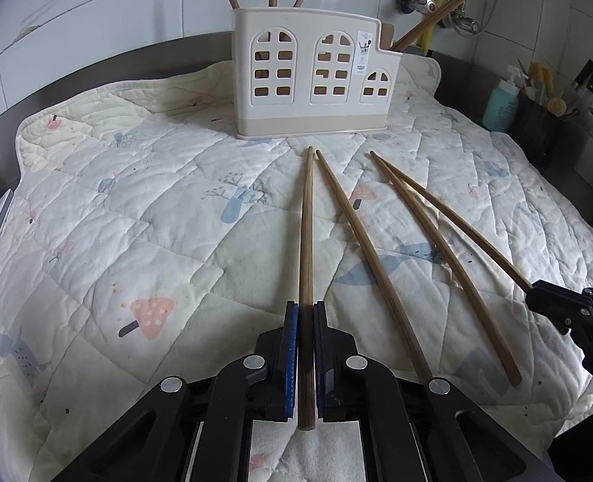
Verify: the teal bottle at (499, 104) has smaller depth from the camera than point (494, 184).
no
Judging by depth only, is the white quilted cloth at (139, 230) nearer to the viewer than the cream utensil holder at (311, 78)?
yes
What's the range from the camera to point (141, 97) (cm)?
about 28.6 cm
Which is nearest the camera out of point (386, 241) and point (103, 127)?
point (386, 241)
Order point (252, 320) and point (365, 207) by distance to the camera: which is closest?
point (252, 320)
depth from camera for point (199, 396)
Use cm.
about 6.9 cm
